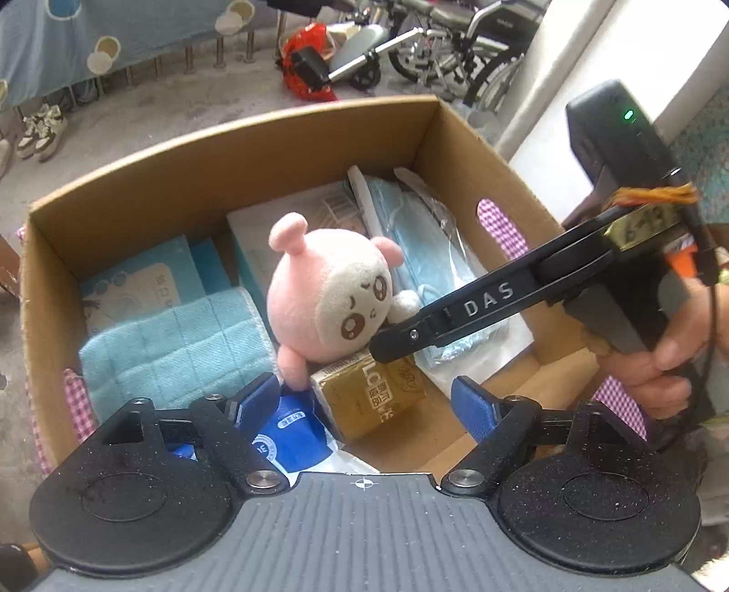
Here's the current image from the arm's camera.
Estimate the distance from the camera to the surface at 513,308. [millimeters]
140
Estimate the distance from the camera to the surface at 408,521. [millimeters]
48
Estimate the distance from the camera to the surface at 400,538. [millimeters]
44
Estimate the distance from the camera to the surface at 375,370. [millimeters]
232
Estimate the distance from the camera to the surface at 110,99. [millimeters]
974
Estimate the distance from the camera to the surface at 417,221. [millimeters]
327
Give me the depth of the surface at 270,157. [millimeters]
250
